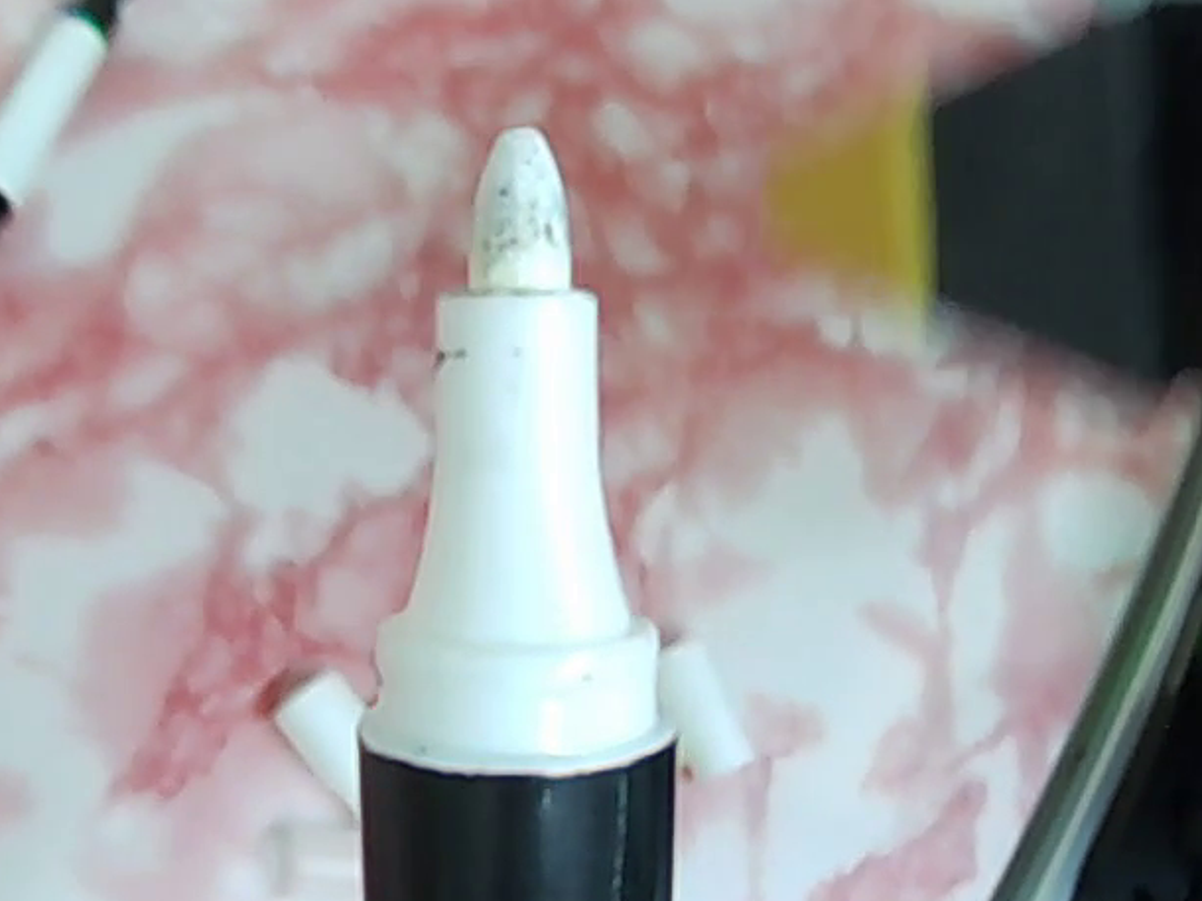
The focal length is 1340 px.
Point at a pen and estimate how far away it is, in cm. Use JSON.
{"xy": [511, 742], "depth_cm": 5.5}
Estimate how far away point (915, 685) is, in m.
0.332
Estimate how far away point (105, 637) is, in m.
0.265
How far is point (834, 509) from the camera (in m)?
0.345
